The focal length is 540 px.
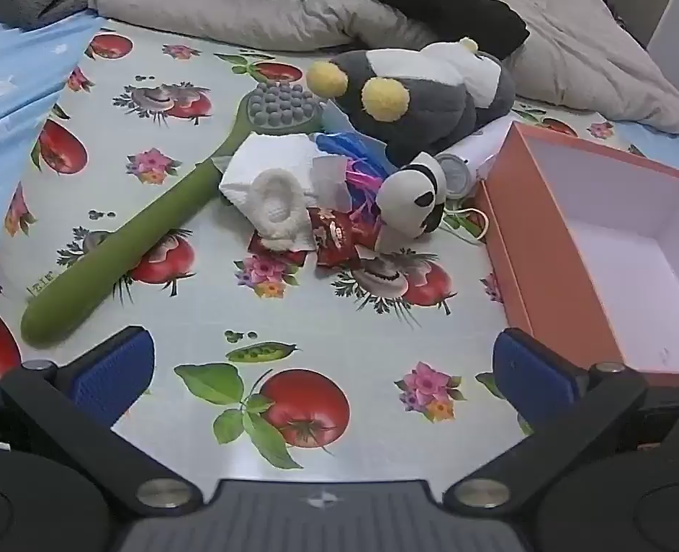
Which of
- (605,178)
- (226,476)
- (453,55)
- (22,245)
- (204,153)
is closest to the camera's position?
(226,476)

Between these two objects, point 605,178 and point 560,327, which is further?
point 605,178

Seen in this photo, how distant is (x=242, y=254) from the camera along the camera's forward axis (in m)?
0.50

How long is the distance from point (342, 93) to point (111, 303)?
1.257 ft

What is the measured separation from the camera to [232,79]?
0.69 metres

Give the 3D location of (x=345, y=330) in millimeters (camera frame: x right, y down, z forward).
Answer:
(5, 48, 468)

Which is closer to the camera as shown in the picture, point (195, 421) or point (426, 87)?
point (195, 421)

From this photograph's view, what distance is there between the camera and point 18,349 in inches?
13.86

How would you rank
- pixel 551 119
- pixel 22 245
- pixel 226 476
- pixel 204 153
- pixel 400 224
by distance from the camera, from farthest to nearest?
pixel 551 119, pixel 204 153, pixel 400 224, pixel 22 245, pixel 226 476

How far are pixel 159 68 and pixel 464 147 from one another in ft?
1.37

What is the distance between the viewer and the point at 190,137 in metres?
0.59

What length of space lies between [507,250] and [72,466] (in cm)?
52.8

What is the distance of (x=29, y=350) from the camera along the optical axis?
35.8 centimetres

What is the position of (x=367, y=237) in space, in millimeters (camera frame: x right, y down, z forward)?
(28, -39, 539)

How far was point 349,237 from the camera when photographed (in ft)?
1.66

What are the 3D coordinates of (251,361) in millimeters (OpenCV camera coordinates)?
(-68, 68, 419)

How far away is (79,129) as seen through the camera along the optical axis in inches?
20.99

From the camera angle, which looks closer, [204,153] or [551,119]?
[204,153]

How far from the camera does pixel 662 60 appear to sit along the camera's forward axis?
1.86 m

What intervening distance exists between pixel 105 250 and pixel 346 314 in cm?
21.6

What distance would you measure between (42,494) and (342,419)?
362 mm

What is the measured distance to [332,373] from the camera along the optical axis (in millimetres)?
432

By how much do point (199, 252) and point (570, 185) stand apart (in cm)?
45.4
